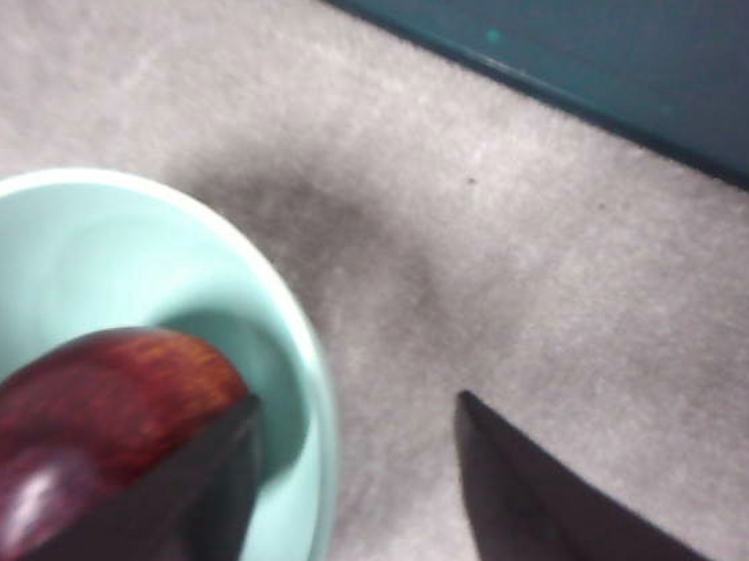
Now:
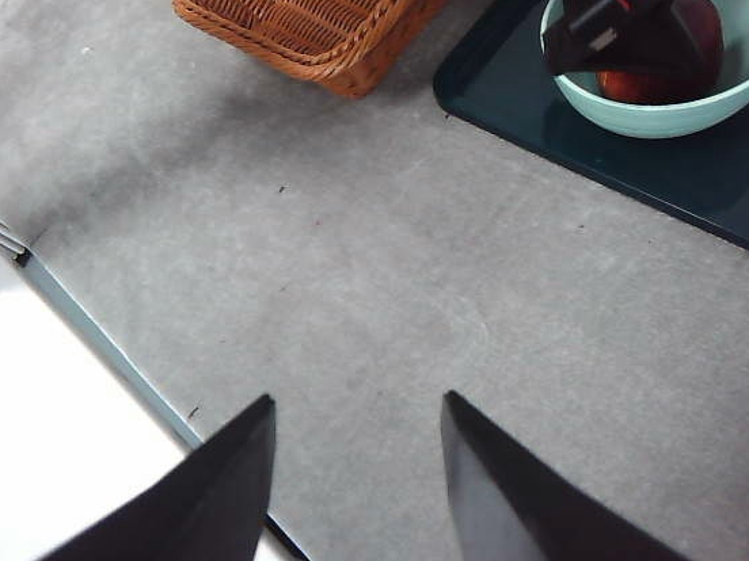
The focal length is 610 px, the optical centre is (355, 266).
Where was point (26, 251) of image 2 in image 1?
out of view
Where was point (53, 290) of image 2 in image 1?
out of view
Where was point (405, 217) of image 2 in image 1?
hidden
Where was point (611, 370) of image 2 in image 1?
hidden
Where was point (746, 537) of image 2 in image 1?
out of view
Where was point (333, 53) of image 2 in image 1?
out of view
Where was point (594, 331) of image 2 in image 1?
[514, 402]
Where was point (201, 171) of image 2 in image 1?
out of view
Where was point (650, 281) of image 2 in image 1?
[610, 290]
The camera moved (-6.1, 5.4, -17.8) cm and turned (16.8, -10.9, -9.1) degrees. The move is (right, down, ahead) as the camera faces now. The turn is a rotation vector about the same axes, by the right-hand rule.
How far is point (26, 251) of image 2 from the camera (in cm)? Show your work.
In image 1: out of view, so can't triangulate
Depth by eye ≈ 51.4 cm
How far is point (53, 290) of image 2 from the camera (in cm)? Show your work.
In image 1: out of view, so can't triangulate
Depth by eye ≈ 46.2 cm
